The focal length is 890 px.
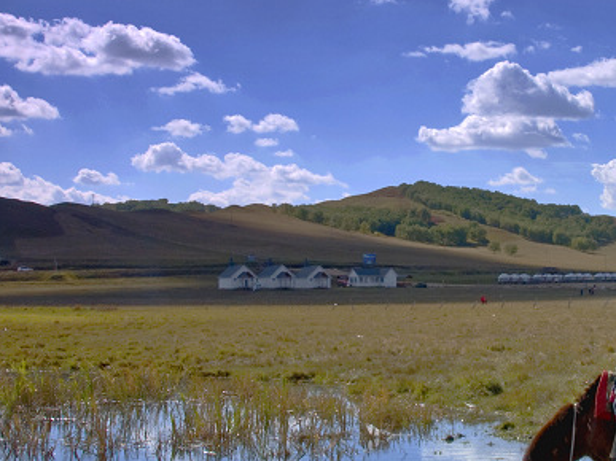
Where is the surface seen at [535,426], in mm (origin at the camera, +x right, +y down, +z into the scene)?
(4342, 3741, 16562)

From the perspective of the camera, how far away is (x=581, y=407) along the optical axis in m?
9.56

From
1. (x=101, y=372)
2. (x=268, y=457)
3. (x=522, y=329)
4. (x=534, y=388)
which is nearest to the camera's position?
(x=268, y=457)

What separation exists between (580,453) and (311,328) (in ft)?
106

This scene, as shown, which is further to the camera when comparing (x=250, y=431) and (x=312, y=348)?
(x=312, y=348)

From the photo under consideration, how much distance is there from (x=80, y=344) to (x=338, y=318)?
18.8 metres

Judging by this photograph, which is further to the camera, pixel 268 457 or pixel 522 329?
pixel 522 329

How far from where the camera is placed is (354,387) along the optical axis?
22391 millimetres

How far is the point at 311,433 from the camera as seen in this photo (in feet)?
53.5

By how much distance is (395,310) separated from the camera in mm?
58632

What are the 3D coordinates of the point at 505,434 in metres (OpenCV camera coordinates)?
(3.72, 3.84, 16.43)

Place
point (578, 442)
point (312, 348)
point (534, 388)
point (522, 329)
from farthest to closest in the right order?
point (522, 329) → point (312, 348) → point (534, 388) → point (578, 442)

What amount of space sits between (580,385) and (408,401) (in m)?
4.00

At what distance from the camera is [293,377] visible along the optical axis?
82.4 feet

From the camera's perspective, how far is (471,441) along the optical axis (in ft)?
52.5

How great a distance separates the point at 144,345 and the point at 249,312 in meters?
25.4

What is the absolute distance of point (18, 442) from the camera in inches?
654

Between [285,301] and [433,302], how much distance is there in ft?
48.8

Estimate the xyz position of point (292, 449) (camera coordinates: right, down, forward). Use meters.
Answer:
(-0.21, 3.73, 15.46)

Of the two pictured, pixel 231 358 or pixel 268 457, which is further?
pixel 231 358

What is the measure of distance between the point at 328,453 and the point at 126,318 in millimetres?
35648

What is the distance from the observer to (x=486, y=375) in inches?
898

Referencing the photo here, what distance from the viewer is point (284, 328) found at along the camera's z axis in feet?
137
